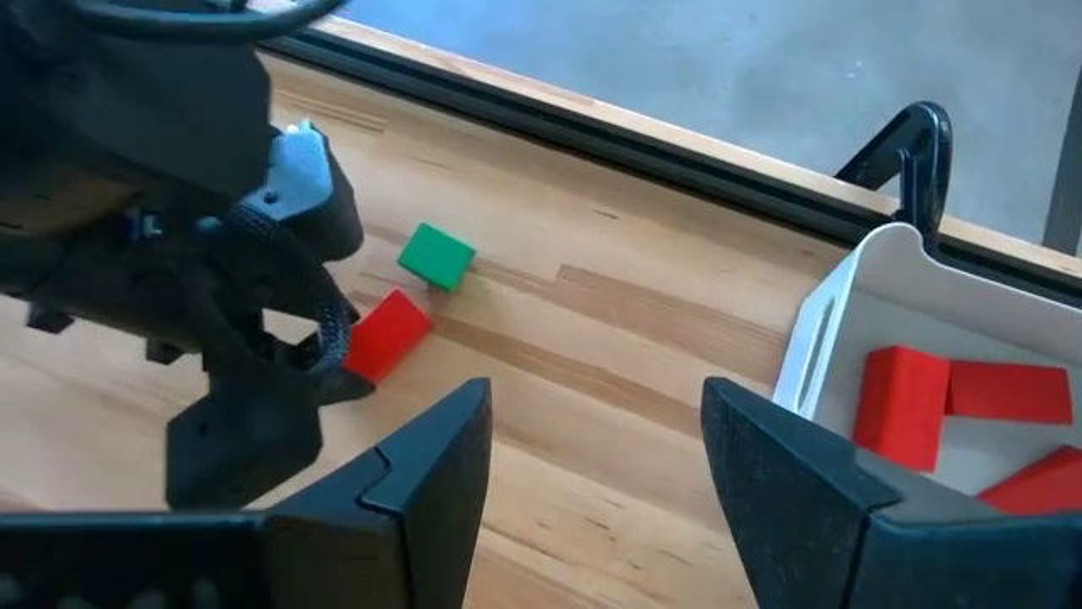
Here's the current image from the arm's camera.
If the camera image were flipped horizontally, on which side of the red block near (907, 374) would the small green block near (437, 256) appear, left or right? right
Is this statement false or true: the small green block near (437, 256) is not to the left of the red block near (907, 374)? false
